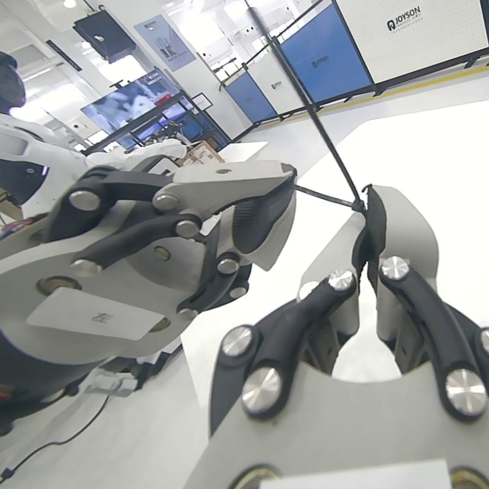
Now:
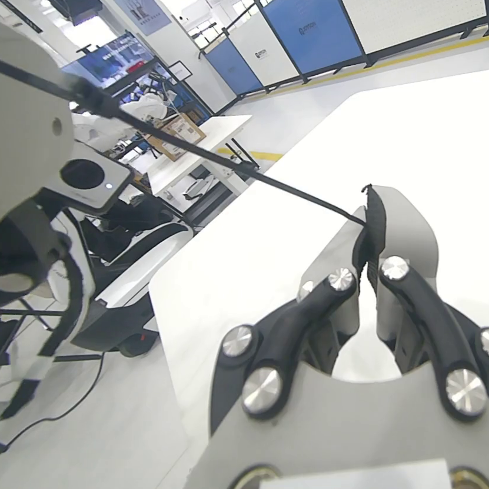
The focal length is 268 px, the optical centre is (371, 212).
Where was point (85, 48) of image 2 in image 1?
[118, 83]
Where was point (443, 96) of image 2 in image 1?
[446, 124]
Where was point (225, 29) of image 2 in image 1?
[244, 64]
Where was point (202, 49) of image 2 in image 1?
[222, 82]
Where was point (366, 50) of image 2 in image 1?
[375, 80]
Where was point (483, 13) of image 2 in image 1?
[485, 44]
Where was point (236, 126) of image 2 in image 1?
[253, 152]
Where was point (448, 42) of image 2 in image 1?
[453, 71]
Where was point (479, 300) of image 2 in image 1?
[479, 308]
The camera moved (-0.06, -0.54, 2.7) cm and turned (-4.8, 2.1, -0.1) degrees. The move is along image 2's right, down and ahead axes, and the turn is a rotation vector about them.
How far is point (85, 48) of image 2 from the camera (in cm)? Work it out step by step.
Same point in image 1: (118, 83)
Lens distortion: too large to triangulate
Estimated depth ≈ 368.3 cm
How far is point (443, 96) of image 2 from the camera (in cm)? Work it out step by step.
Same point in image 1: (446, 124)
Lens distortion: small
Corrected for the turn = (446, 124) rotated by (4.8, -2.1, 0.1) degrees = (438, 99)
Shift in x = 438 - 443 = -5 px, too small to triangulate
Estimated depth ≈ 43.1 cm
